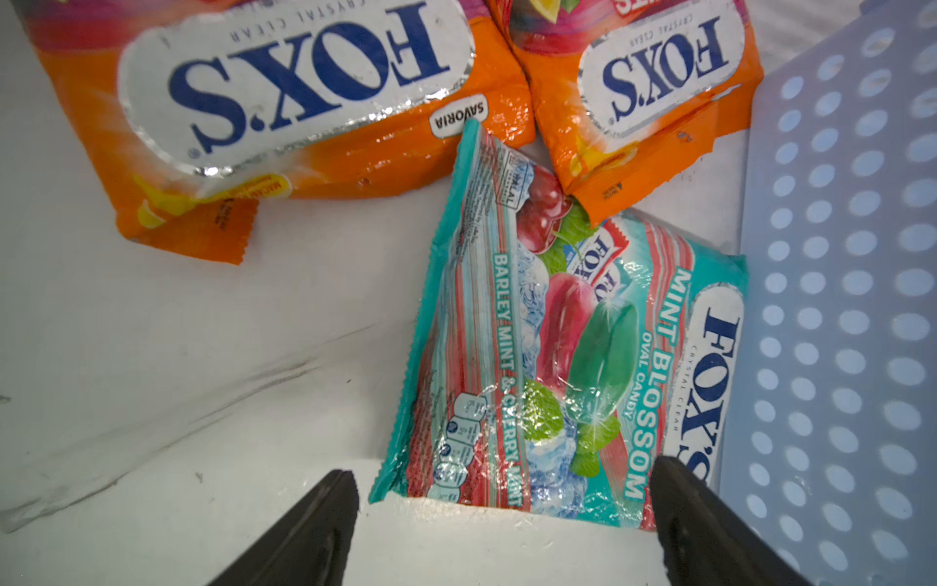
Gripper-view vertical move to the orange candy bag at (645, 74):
Up.
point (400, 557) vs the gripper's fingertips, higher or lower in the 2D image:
Lower.
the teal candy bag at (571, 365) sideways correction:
38 millimeters to the right.
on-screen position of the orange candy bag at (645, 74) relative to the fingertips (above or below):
Above.
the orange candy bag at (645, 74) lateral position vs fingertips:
65 millimeters to the right.
